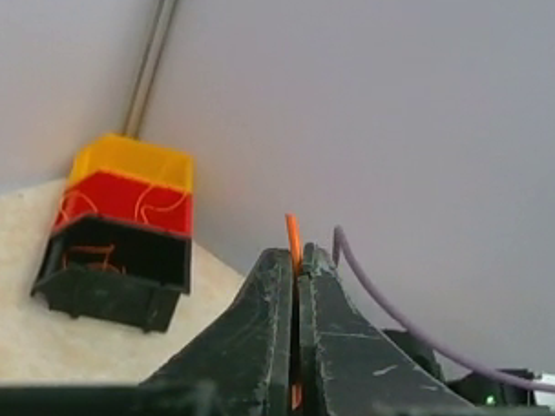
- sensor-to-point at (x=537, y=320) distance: 92 centimeters
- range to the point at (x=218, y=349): 9 centimeters
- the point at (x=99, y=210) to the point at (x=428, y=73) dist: 51 centimeters
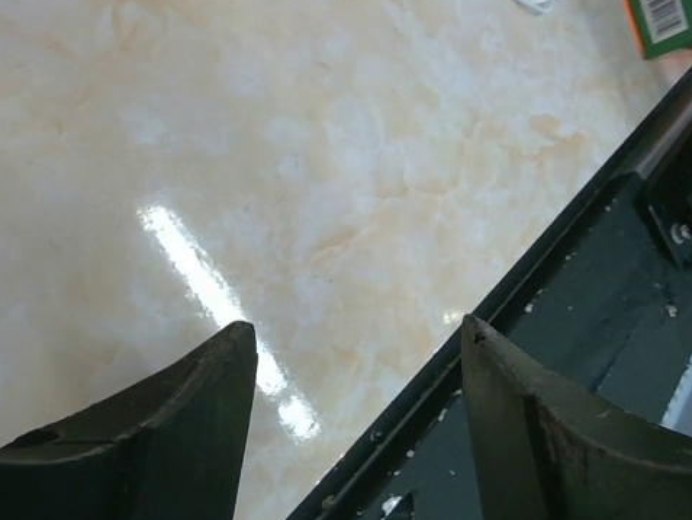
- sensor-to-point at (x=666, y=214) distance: 35 centimeters
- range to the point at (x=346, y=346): 22 centimeters
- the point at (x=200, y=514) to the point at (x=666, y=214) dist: 35 centimeters
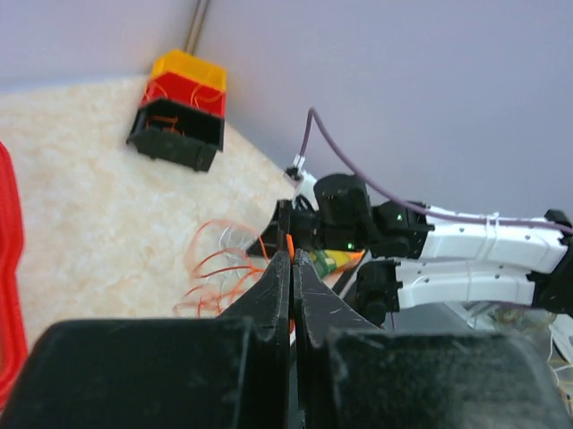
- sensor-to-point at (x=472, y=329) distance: 3 centimeters
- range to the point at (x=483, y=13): 62 centimeters
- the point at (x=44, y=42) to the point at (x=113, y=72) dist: 18 centimeters
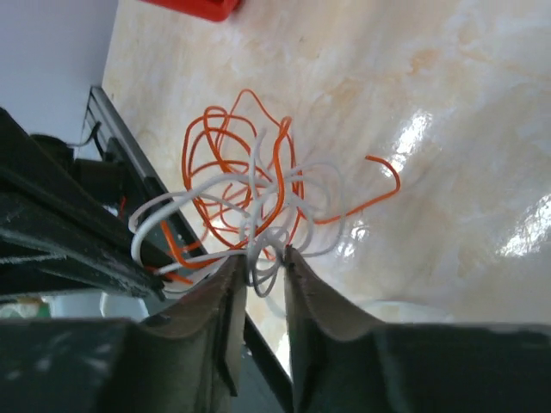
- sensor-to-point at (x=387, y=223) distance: 18 centimeters
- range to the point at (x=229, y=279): 11 centimeters
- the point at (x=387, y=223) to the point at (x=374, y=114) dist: 6 centimeters
